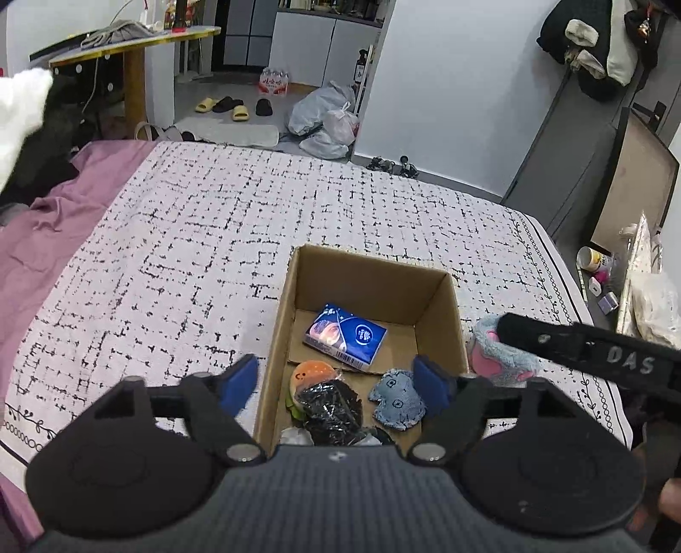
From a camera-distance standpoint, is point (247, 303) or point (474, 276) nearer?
point (247, 303)

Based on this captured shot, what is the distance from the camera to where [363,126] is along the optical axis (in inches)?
57.41

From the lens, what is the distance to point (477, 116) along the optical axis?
4.350 ft

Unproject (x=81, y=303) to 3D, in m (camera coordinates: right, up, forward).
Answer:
(-0.332, -0.026, 0.313)

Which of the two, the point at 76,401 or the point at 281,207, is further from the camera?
the point at 281,207

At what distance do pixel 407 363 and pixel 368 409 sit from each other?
2.76 inches

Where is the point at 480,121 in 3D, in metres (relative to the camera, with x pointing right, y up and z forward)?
(0.739, 0.828, 1.347)

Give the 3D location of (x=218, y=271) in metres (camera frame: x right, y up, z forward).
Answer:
(-0.155, 0.016, 0.397)

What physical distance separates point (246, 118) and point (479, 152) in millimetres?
1427

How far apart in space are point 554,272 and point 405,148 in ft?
3.932

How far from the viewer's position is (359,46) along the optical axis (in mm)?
2031

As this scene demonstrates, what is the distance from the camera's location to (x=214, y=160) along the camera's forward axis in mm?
583

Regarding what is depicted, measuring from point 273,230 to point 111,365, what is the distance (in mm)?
300

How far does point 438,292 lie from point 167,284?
0.320 m

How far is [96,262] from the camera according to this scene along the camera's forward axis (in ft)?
1.192

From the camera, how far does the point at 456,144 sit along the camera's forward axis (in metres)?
1.466

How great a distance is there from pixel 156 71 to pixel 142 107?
29.17 inches

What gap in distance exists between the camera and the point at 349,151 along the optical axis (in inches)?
62.61

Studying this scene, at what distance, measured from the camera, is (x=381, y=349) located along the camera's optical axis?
1.117 ft

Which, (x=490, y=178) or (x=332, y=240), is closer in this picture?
(x=332, y=240)

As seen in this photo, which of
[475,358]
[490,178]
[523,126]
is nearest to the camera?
[475,358]

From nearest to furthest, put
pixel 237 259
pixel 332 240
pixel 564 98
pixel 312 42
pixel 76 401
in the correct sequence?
pixel 76 401 → pixel 237 259 → pixel 332 240 → pixel 564 98 → pixel 312 42

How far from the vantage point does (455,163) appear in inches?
60.96
